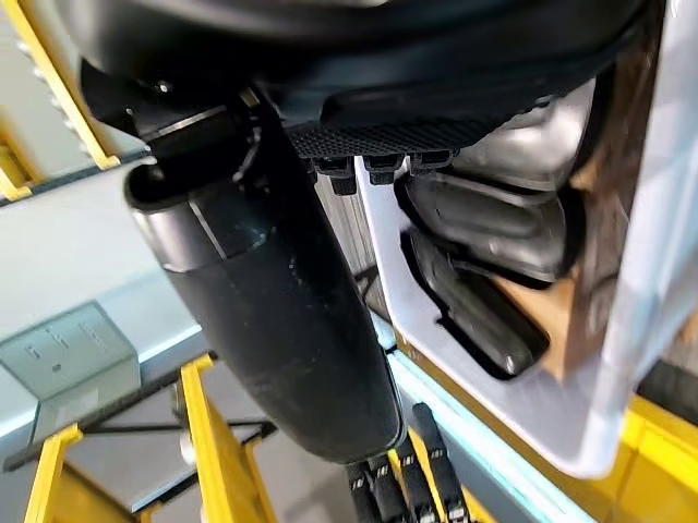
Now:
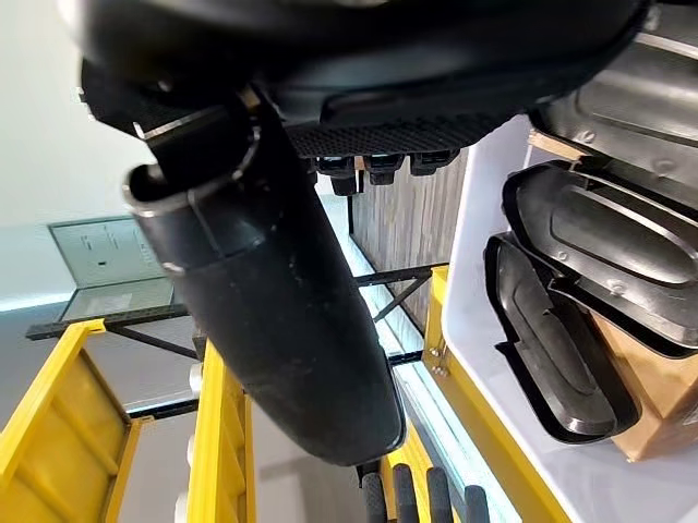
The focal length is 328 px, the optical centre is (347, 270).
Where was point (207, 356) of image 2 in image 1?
[192, 420]
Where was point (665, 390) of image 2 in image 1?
[556, 317]
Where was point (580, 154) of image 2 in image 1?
hidden
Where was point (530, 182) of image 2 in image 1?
[410, 182]
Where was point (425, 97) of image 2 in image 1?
on the gripper
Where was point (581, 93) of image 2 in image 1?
hidden
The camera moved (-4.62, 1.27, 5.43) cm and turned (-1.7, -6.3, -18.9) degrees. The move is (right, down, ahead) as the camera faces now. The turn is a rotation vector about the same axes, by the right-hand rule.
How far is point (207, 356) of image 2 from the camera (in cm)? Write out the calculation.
Match in image 1: (192, 420)
Lens distortion: small
With the camera's turn undone = (192, 420) rotated by (1.7, 6.3, 18.9) degrees = (199, 353)
Shift in x = 199 − 207 = -8 px, too small to triangulate
Depth ≈ 88.1 cm
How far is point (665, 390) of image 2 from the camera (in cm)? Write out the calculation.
Match in image 1: (556, 317)
Lens distortion: small
With the camera's turn undone = (556, 317) rotated by (1.7, 6.3, 18.9) degrees = (581, 386)
Shift in x = 581 − 665 = -84 px
Pixels from centre = 581 − 347 = 234 px
Depth = (focal length × move right − pixels from centre × move ahead) ÷ shift = (328 × (-4.62) − 234 × 5.43) ÷ (-84) = (-1515.36 − 1270.62) ÷ (-84) = -2785.98 ÷ (-84) = 33.2 cm
